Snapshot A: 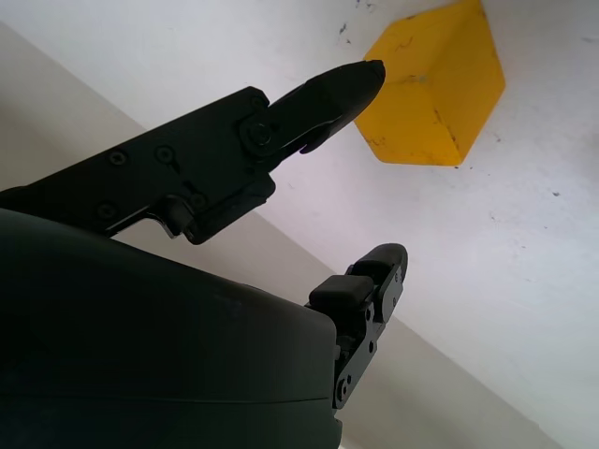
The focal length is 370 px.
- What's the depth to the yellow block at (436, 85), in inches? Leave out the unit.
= 5.6
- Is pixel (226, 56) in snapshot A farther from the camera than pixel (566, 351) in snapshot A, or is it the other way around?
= pixel (566, 351) in snapshot A
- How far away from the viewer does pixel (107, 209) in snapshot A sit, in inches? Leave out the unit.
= 2.8
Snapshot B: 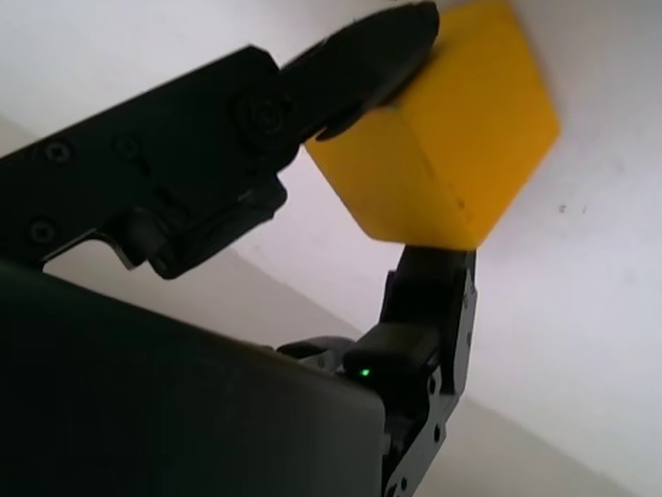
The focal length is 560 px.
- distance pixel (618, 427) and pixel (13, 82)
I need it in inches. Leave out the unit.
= 24.6
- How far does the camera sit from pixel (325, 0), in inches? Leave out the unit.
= 7.8
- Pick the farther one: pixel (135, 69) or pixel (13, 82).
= pixel (13, 82)
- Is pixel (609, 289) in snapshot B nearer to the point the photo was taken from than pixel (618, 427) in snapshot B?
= Yes
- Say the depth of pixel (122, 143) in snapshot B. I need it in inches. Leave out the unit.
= 3.1
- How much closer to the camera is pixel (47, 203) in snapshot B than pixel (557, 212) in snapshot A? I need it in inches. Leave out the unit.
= 6.2
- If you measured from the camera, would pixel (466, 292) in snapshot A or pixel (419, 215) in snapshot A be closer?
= pixel (419, 215) in snapshot A
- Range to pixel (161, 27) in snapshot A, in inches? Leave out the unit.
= 12.7
